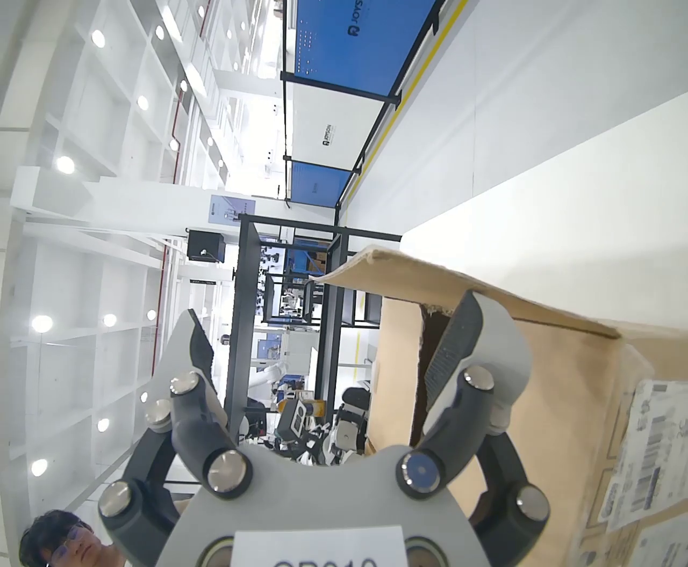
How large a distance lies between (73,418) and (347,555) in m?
5.062

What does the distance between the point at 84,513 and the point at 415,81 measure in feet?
20.129

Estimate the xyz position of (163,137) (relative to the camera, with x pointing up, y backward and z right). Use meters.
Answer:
(2.434, -4.022, -2.849)

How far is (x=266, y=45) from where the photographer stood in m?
4.516

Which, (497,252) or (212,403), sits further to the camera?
(497,252)

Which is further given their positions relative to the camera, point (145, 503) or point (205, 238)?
point (205, 238)

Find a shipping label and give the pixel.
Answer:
(646, 429)

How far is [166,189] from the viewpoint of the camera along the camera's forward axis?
349.3 centimetres

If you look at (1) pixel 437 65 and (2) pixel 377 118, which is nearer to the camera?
(1) pixel 437 65

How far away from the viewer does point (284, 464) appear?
2.33 inches

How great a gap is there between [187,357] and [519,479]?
0.355ft

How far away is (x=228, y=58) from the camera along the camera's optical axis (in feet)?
15.470

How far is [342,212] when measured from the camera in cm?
440.7

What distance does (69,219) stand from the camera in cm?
305.8

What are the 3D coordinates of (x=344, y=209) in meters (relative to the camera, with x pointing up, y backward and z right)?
(1.256, -4.317, 0.087)

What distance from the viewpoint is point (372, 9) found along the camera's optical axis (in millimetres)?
1741

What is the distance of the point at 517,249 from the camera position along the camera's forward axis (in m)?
0.344

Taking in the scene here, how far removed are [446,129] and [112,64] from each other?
4346 millimetres
